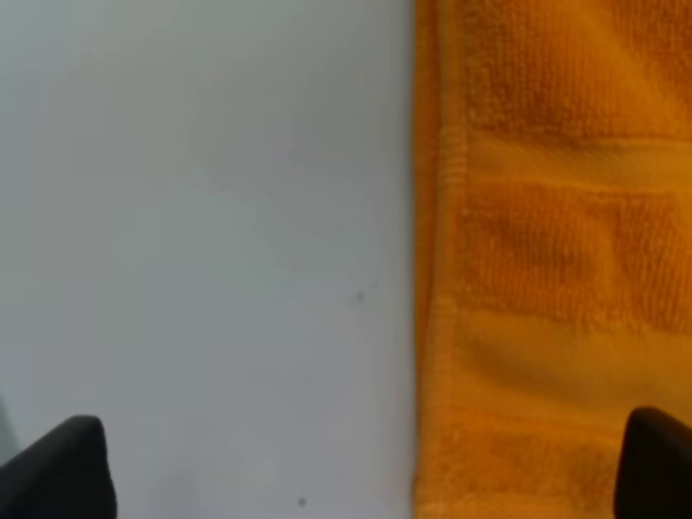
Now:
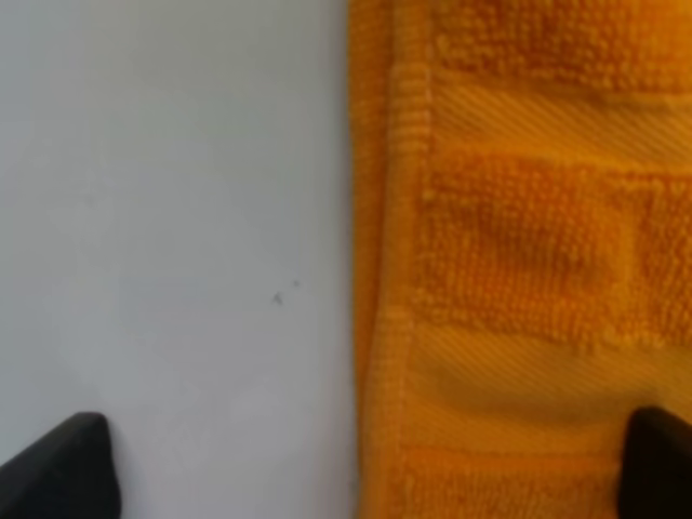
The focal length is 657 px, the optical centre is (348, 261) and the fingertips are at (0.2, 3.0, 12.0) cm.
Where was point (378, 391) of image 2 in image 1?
[432, 363]
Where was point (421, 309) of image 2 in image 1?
[462, 296]
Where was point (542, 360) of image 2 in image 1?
[550, 335]
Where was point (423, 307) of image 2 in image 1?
[463, 294]
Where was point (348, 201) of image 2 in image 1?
[410, 222]
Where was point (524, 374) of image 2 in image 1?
[538, 346]
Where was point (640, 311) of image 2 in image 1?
[626, 302]
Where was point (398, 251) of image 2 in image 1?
[444, 254]
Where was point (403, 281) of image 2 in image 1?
[449, 276]
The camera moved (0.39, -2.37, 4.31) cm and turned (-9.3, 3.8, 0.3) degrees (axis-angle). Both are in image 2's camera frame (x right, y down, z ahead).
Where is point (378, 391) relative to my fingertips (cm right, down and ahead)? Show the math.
Same point in image 1: (432, 363)
Lens distortion: small
Corrected for the turn = (432, 363) rotated by (9.3, -3.8, -0.3) degrees = (387, 255)
Disparity in y = 255 - 391 = -136 px
Pixels from centre = 255 - 261 = -6 px
Depth = (focal length · move down - pixels from centre · move ahead) / disparity = (657 · (-2.37) - (-6) · 4.31) / (-136) = (-1557.09 - (-25.86)) / (-136) = -1531.23 / (-136) = 11.3 cm
Right of the camera = (x - centre x) · depth / focal length = (378 - 348) · 11.3 / 657 = 0.5 cm
Down from the camera = (y - centre y) · depth / focal length = (391 - 261) · 11.3 / 657 = 2.2 cm
Offset = (right, down, depth) - fingertips = (0.5, 2.2, 11.3) - (0.2, 3.0, 12.0) = (0.3, -0.8, -0.7) cm
Between the fingers? maybe
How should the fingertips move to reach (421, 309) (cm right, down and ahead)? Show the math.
Same point in image 1: (462, 296)
Lens distortion: small
Corrected for the turn = (462, 296) rotated by (9.3, -3.8, -0.3) degrees = (418, 189)
Disparity in y = 189 - 309 = -120 px
Pixels from centre = 189 - 261 = -72 px
Depth = (focal length · move down - pixels from centre · move ahead) / disparity = (657 · (-2.37) - (-72) · 4.31) / (-120) = (-1557.09 - (-310.32)) / (-120) = -1246.77 / (-120) = 10.4 cm
Right of the camera = (x - centre x) · depth / focal length = (421 - 348) · 10.4 / 657 = 1.2 cm
Down from the camera = (y - centre y) · depth / focal length = (309 - 261) · 10.4 / 657 = 0.8 cm
Offset = (right, down, depth) - fingertips = (1.2, 0.8, 10.4) - (0.2, 3.0, 12.0) = (1.0, -2.2, -1.6) cm
Between the fingers? no
